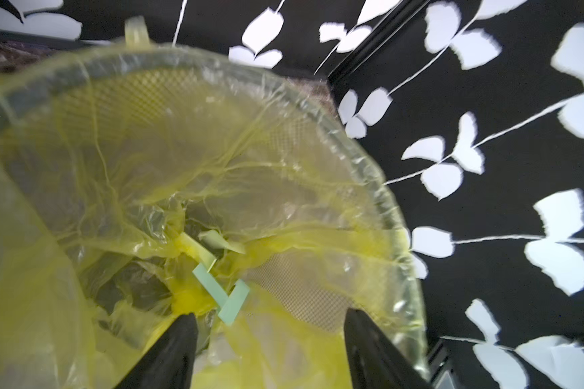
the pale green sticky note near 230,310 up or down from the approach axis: Down.
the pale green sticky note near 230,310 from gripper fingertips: 21 cm.
